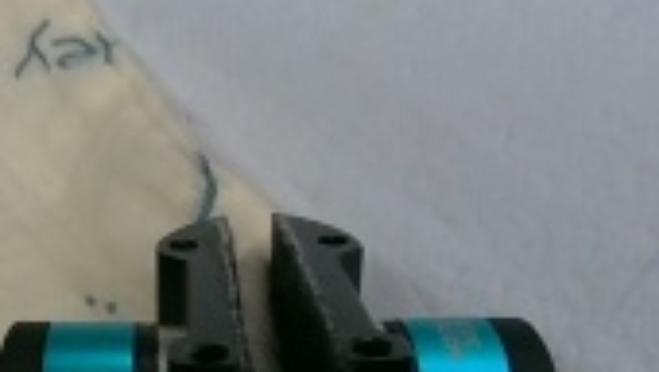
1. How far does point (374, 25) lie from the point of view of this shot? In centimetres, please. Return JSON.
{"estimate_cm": 13.8}
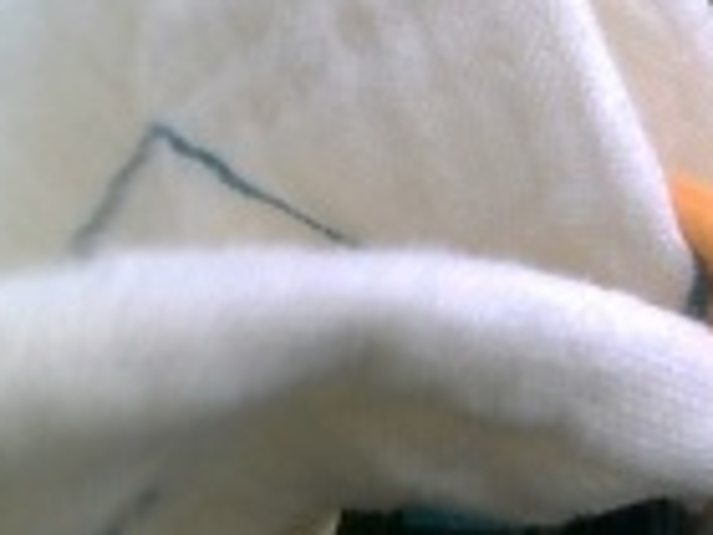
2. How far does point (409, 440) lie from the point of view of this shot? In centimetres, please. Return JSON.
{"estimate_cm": 7.9}
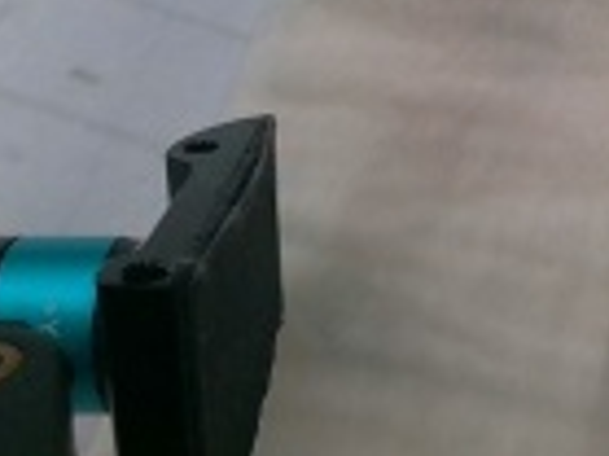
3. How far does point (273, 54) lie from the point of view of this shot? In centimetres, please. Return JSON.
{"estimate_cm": 13.3}
